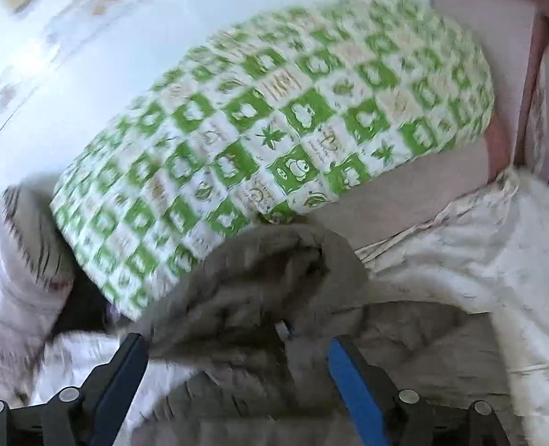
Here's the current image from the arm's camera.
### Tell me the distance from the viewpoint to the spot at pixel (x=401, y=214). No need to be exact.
43 cm, roughly.

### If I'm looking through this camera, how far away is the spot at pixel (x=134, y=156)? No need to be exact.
It's roughly 32 cm from the lens.

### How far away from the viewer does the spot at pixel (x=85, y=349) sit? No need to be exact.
45 cm or so.

